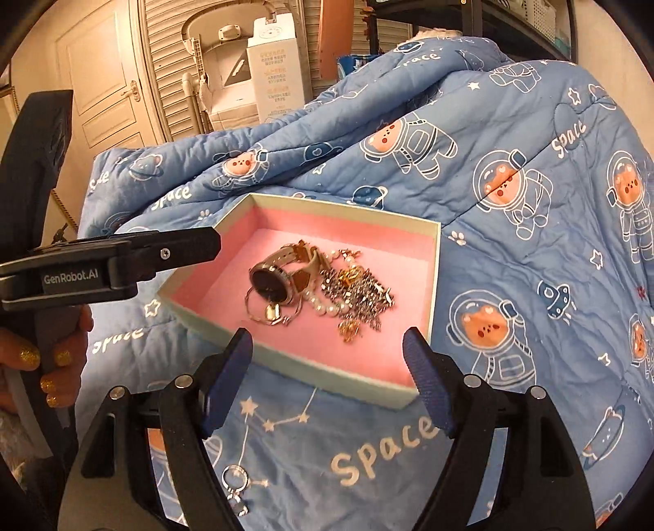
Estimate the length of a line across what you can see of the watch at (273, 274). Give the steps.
Actual size ≈ 4.4 cm
Opposite edges: (257, 263), (301, 295)
Size in pixels = √((301 − 257)² + (295 − 263)²) = 54 px
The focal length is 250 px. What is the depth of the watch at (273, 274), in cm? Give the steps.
Depth = focal length × actual size / size in pixels = 250 × 4.4 / 54 = 20.4 cm
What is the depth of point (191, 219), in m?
0.305
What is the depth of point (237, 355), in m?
0.089
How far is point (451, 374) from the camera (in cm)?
7.4
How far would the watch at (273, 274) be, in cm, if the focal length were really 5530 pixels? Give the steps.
Depth = focal length × actual size / size in pixels = 5530 × 4.4 / 54 = 450.6 cm
